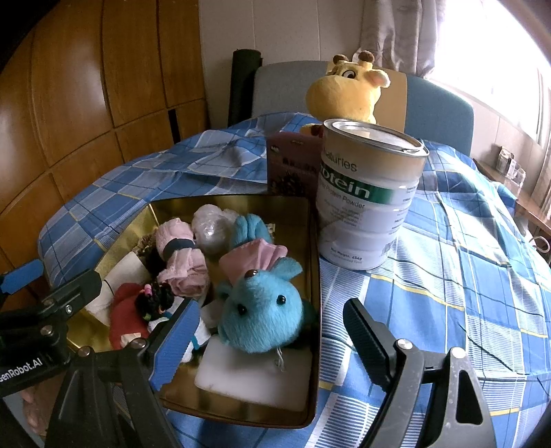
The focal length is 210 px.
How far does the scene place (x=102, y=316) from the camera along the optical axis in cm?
18.6

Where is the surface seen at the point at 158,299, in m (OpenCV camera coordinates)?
(-0.100, 0.053, 0.164)

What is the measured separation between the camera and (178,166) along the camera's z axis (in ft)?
1.878

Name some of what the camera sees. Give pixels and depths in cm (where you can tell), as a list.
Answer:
- white sponge [255,375]: 15.4 cm
- white protein powder can [368,196]: 19.2 cm
- yellow giraffe plush [347,89]: 21.5 cm
- purple box [292,165]: 30.7 cm
- blue plush mouse [261,306]: 15.1 cm
- gold metal tray [311,248]

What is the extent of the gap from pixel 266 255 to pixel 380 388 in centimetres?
18.0

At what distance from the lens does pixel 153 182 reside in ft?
1.666

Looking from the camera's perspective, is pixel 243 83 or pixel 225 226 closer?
pixel 225 226

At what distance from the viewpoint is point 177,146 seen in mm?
754

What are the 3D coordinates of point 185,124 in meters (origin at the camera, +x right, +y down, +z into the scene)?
(-0.555, -0.749, 1.140)

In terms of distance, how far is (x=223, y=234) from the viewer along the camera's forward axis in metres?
0.274

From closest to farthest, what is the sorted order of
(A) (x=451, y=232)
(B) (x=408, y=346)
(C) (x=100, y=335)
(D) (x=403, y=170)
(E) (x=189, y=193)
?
1. (B) (x=408, y=346)
2. (D) (x=403, y=170)
3. (C) (x=100, y=335)
4. (A) (x=451, y=232)
5. (E) (x=189, y=193)

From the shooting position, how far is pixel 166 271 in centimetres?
19.3

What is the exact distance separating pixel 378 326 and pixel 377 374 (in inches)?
0.86

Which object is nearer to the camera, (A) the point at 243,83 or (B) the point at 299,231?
(B) the point at 299,231

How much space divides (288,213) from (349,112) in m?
0.171

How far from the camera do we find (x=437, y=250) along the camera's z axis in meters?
0.283

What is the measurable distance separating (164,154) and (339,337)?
2.796 feet

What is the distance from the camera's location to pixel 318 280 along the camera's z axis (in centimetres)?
18.9
